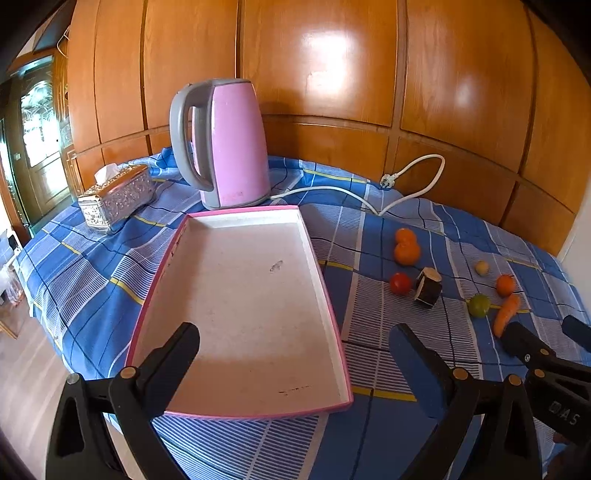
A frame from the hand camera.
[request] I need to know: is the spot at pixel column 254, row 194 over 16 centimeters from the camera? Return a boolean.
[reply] True
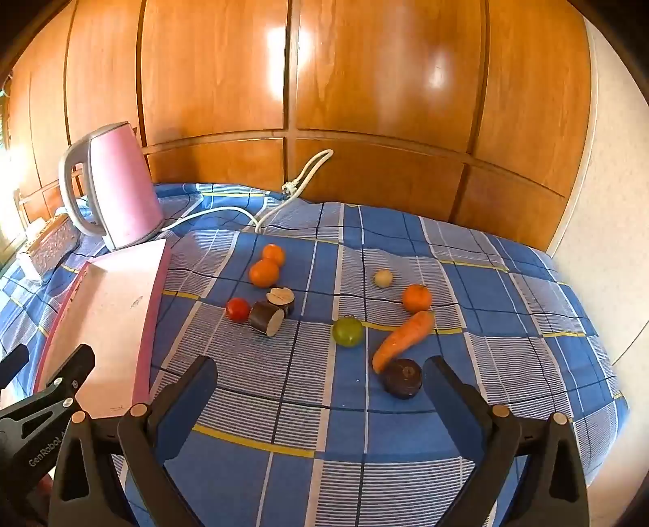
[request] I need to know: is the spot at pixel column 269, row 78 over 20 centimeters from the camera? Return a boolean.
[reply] True
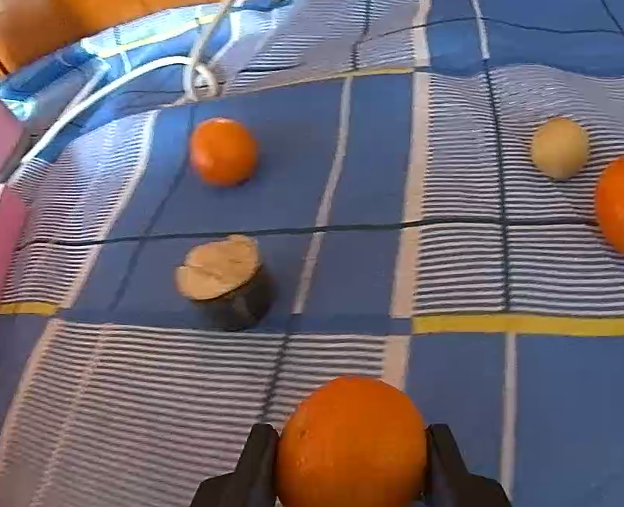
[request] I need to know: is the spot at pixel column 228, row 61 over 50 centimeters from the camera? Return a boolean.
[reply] False
